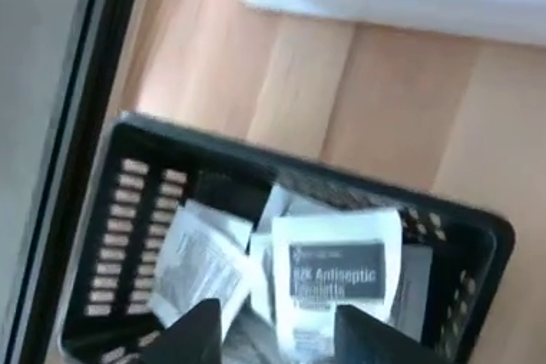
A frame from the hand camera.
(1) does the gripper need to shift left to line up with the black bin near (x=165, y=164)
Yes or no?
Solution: yes
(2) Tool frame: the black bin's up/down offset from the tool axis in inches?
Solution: up 0.6in
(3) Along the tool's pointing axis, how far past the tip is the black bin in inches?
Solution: 4.6in
